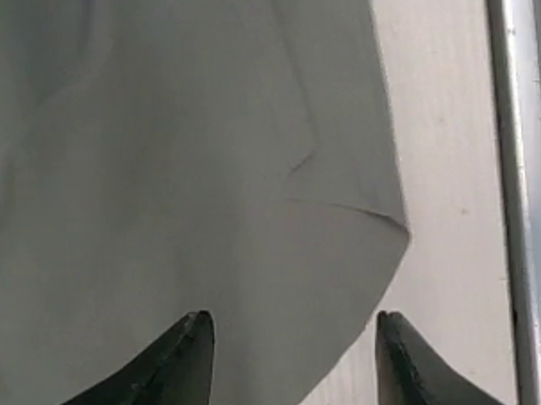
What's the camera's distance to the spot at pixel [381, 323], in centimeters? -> 13.4 centimeters
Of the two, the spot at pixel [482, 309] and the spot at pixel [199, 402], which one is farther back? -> The spot at pixel [482, 309]
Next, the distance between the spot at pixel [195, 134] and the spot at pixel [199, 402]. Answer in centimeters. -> 11.8 centimeters
